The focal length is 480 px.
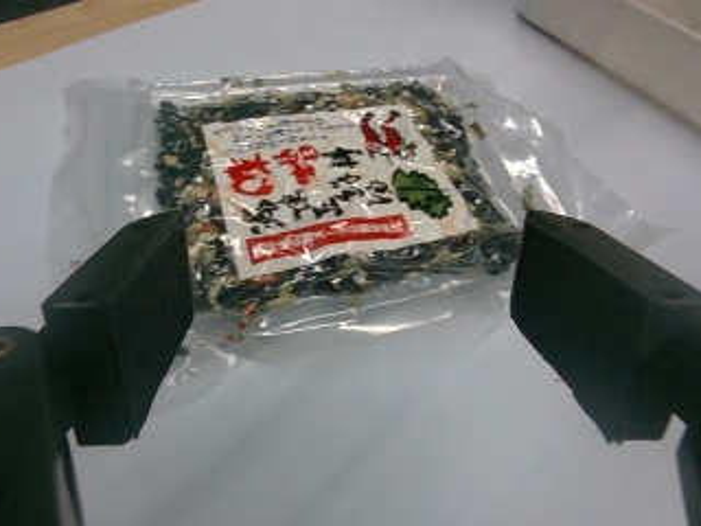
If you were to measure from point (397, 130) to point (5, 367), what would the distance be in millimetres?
240

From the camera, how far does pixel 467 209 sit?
24.3cm

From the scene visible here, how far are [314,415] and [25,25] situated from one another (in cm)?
33.4

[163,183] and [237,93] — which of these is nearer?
[163,183]

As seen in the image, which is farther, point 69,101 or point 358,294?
point 69,101

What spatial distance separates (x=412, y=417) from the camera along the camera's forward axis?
197 millimetres

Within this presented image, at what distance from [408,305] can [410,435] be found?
5.9cm

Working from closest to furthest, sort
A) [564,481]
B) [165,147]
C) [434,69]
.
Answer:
1. [564,481]
2. [165,147]
3. [434,69]

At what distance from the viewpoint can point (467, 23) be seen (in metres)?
0.38

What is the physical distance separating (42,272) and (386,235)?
0.16 meters

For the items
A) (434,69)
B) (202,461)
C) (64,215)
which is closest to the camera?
(202,461)

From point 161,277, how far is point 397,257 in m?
0.14

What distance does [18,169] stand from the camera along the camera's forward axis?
23.1 centimetres

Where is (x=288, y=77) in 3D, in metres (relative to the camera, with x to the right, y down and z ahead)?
(-0.038, -0.111, 0.283)

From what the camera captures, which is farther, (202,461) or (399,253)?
(399,253)

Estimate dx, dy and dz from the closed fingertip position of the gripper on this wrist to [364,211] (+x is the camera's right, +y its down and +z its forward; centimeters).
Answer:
(0.8, -2.0, 12.3)

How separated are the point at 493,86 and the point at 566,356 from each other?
28.8 cm

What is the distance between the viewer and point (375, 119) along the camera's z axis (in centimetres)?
27.5

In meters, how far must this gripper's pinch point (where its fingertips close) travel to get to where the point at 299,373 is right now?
0.10

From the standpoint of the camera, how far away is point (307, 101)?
275 mm

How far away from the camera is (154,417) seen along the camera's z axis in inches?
7.03

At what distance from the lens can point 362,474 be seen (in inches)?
7.12

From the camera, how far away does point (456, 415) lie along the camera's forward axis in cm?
20.0

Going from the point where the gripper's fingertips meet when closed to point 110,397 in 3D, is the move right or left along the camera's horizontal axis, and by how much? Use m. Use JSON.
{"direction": "left", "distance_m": 0.036}

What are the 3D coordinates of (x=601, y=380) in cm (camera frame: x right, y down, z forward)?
(4.3, 2.0, 8.3)

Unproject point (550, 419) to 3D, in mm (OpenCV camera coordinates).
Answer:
(85, 67, 207)

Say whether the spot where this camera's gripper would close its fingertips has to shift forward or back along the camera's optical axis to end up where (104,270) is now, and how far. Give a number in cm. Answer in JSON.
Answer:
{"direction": "back", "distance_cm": 3.0}
